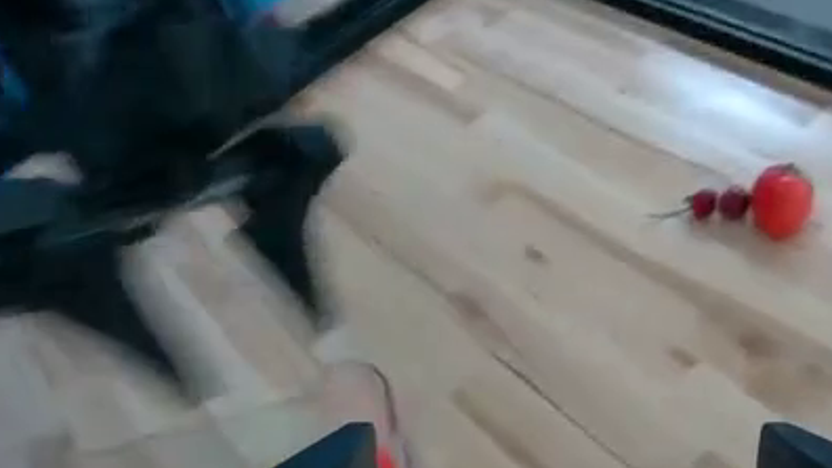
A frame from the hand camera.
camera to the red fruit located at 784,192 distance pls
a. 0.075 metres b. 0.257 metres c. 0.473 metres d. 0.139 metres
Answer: c. 0.473 metres
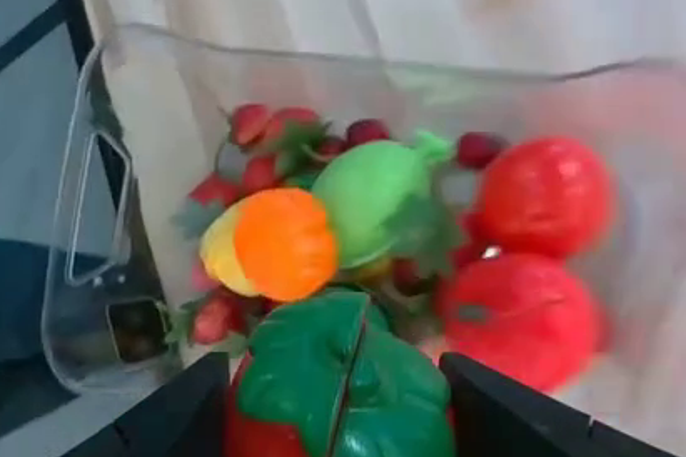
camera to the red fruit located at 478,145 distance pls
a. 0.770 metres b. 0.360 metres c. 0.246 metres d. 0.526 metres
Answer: c. 0.246 metres
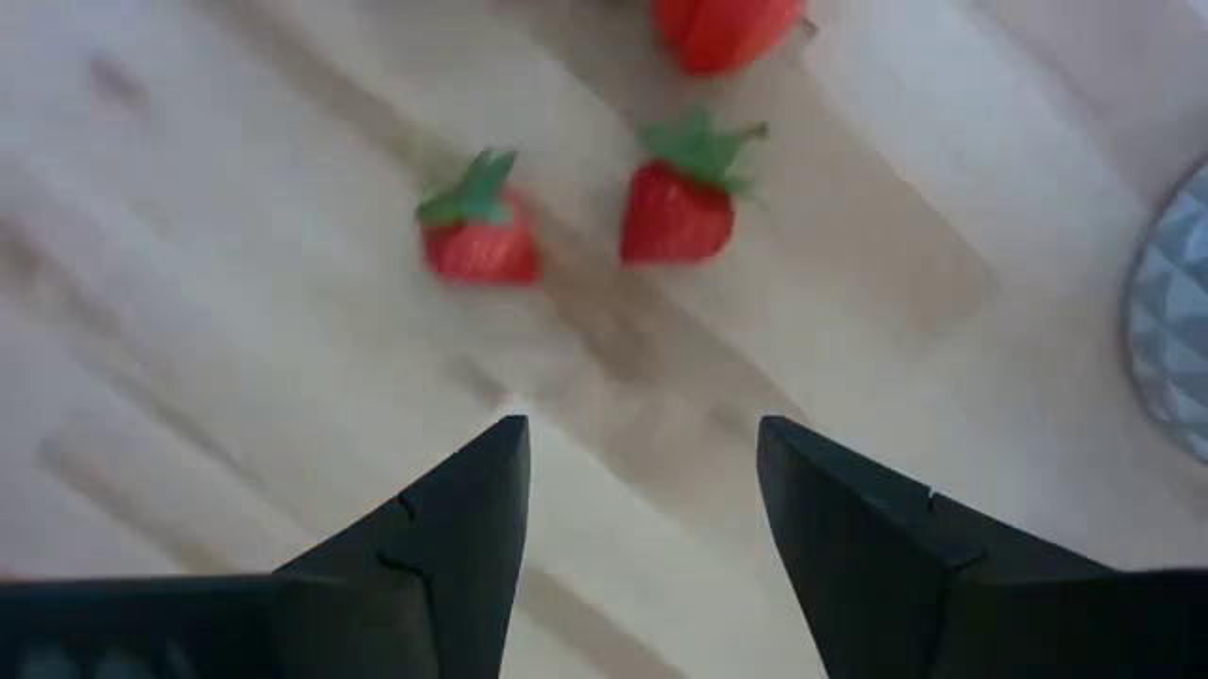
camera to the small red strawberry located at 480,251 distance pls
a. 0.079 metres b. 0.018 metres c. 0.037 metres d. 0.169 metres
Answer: d. 0.169 metres
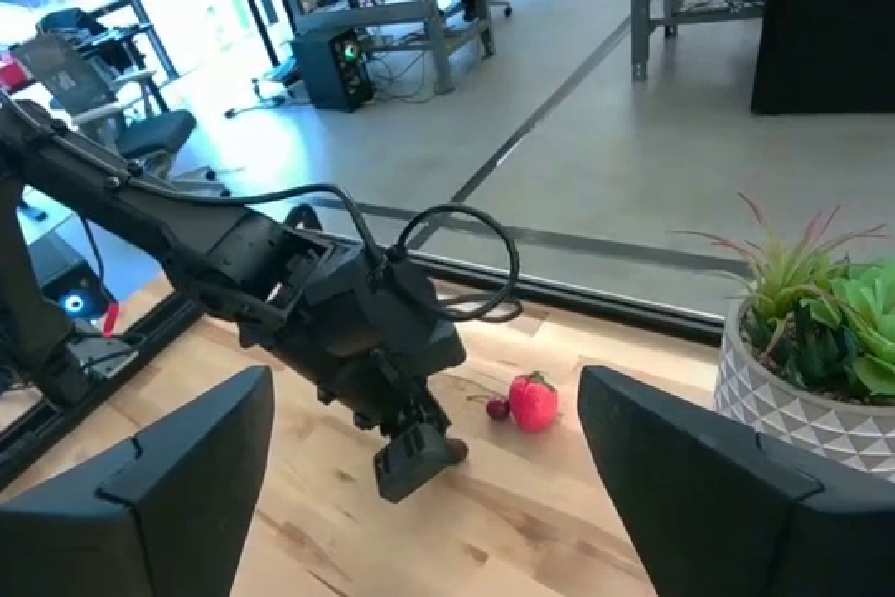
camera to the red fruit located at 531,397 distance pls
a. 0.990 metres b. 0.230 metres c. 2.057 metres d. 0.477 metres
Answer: d. 0.477 metres
